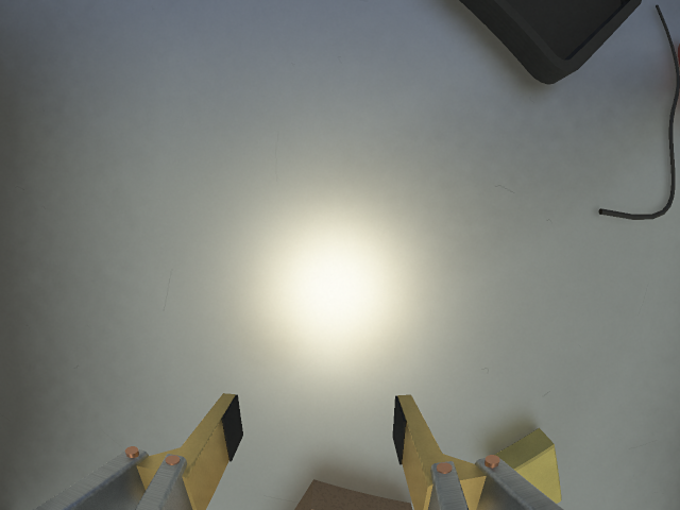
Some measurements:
A string stretched from the block at (536, 462) to the point at (84, 469) would measure 0.340 meters.
The vector from the point at (474, 267) to the point at (20, 266) has a length of 0.298 meters.
In this image, the depth of the point at (20, 266) is roughly 0.162 meters.
The distance between the lens and the block at (536, 462) is 0.156 meters.
From the lens, the point at (84, 469) is about 0.181 meters away.
The direct distance between the point at (302, 344) and the point at (634, 188) works out to 0.238 meters.
The z-distance from the camera to the point at (634, 188) is 0.162 meters.
